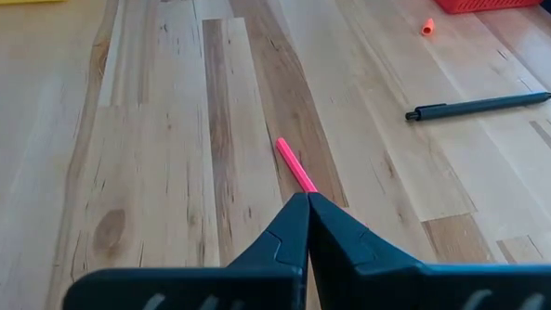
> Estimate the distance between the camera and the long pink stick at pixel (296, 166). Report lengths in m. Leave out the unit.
0.212
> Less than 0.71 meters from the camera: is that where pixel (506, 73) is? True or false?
True
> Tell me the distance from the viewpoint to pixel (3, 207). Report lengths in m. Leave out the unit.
0.194
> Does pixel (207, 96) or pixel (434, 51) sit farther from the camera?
pixel (434, 51)
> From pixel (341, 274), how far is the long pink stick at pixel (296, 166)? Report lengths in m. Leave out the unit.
0.149
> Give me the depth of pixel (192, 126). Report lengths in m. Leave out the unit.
0.235
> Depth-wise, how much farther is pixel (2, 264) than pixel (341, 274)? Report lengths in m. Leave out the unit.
0.110
